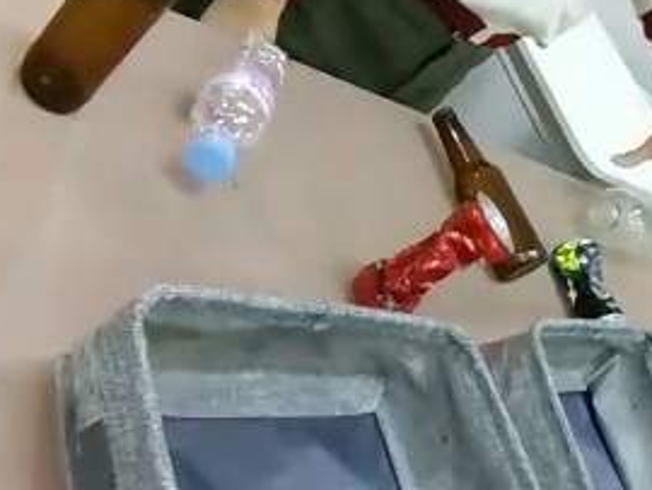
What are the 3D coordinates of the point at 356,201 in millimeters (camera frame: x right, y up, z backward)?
(25, 37, -747)

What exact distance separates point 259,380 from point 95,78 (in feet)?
0.69

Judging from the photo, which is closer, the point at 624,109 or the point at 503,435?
the point at 503,435

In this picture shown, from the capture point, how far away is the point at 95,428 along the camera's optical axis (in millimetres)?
398

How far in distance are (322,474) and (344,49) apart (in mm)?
511

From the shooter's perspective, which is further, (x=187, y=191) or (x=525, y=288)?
(x=525, y=288)

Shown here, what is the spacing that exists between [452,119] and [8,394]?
60.3 centimetres

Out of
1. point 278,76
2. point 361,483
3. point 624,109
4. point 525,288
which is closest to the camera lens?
point 361,483

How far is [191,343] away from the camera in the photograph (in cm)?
46.1

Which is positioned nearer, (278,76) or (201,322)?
(201,322)

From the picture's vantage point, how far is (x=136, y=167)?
1.880 ft

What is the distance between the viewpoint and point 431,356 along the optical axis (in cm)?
58.6

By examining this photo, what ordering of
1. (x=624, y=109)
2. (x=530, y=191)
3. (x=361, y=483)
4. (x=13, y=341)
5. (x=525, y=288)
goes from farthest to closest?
(x=624, y=109) > (x=530, y=191) > (x=525, y=288) > (x=361, y=483) > (x=13, y=341)

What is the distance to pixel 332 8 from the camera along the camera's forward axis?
34.63 inches

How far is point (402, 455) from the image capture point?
57.7 centimetres

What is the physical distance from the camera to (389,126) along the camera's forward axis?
862 mm

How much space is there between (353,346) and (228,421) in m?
0.10

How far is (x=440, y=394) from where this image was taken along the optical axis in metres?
0.58

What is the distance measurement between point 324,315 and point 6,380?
0.591 ft

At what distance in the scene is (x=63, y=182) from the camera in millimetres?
520

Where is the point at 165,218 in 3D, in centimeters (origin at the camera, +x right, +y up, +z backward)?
(-10.5, 1.7, -56.7)

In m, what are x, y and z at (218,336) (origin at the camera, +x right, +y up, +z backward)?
(-0.058, -0.048, -0.466)

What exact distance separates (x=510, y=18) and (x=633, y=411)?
0.42 metres
